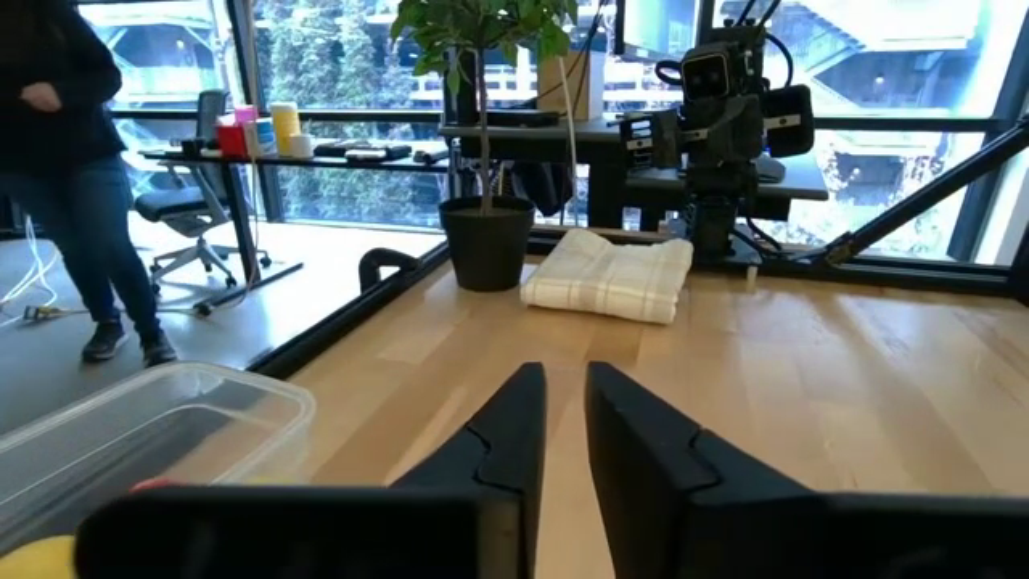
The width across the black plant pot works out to nine centimetres.
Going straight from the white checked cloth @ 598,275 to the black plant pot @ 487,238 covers fourteen centimetres.
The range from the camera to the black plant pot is sixty-one centimetres.
